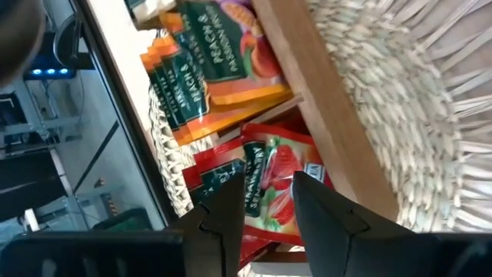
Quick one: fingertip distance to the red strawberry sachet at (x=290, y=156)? 3.3 cm.
